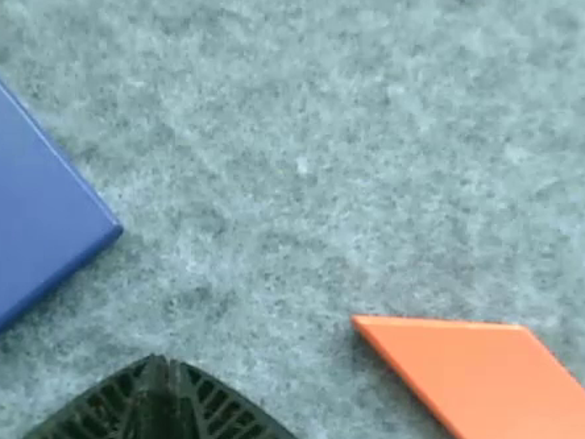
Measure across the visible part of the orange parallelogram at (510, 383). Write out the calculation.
Physical size ~ 2.7 cm
Endpoints: (455, 437), (547, 349)
Apparent size = sqrt((547 - 455)**2 + (437 - 349)**2) = 127 px
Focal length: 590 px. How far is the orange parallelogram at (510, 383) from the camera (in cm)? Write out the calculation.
Distance from the camera = focal length * physical size / apparent size = 590 * 2.7 / 127 = 12.5 cm
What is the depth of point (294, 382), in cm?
13.2
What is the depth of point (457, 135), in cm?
14.1
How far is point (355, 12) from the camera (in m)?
0.144
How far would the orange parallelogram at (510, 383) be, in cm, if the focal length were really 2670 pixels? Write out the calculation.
Distance from the camera = focal length * physical size / apparent size = 2670 * 2.7 / 127 = 56.8 cm
